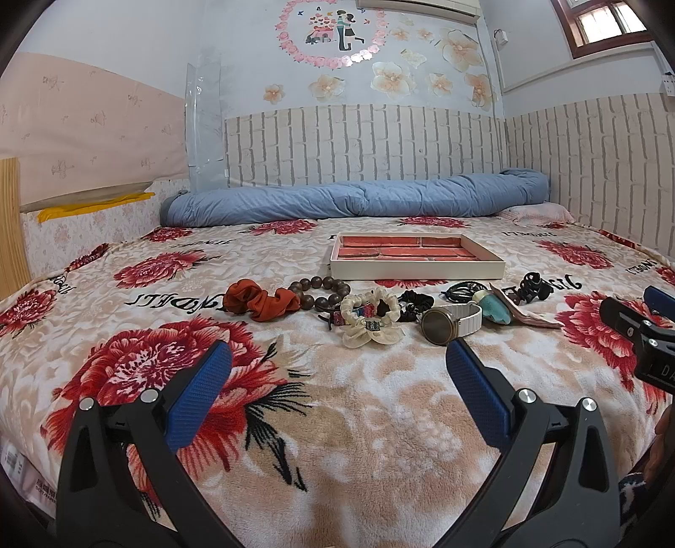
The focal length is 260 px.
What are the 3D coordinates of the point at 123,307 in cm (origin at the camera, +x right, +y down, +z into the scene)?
(-37.8, 6.9, 34.4)

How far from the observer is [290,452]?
13.6 cm

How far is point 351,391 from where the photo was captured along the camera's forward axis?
19.4 centimetres

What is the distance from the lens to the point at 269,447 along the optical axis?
0.454ft

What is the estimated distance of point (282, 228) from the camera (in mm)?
911

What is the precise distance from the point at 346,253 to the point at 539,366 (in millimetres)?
466

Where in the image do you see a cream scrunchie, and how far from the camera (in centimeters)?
(371,323), 27.2 centimeters

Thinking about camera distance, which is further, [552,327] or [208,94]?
[208,94]

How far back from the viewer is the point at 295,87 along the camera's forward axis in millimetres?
1273

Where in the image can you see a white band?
(449, 323)

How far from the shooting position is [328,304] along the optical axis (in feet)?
1.150

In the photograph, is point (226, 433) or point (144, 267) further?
point (144, 267)

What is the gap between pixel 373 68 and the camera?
1.227 metres

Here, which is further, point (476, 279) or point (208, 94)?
point (208, 94)

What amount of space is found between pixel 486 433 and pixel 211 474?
0.155 m

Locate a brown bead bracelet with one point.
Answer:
[325, 289]

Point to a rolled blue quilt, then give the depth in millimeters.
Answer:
(359, 200), 1080 millimeters

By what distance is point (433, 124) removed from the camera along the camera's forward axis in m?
1.340

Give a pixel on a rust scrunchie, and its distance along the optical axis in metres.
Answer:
(262, 302), 0.308 metres

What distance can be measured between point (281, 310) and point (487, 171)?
168.1 cm

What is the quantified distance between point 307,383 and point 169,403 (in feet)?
0.523

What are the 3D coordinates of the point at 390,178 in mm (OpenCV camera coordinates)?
(311, -532, 1460)

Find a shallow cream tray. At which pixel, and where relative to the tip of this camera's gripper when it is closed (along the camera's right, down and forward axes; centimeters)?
(418, 268), offset (13.7, -3.5, 29.8)
